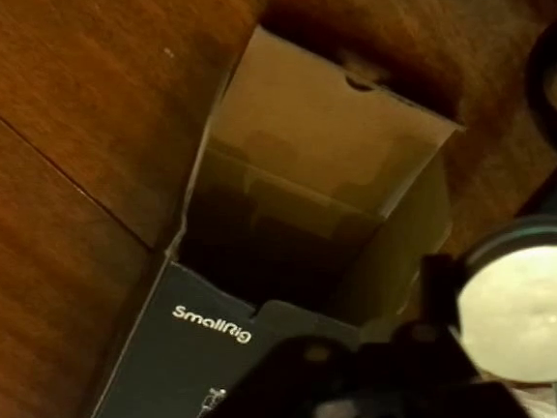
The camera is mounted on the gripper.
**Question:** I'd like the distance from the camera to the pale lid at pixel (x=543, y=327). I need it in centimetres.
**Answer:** 15.3

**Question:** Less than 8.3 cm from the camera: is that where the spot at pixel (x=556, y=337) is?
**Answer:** nope

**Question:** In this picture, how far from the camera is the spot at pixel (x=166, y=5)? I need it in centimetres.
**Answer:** 26.2

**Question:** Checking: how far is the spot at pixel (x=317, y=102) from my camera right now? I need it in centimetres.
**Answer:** 27.3

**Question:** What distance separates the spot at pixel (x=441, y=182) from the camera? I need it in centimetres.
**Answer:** 27.0

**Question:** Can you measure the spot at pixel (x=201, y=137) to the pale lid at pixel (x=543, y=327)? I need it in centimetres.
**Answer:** 17.8

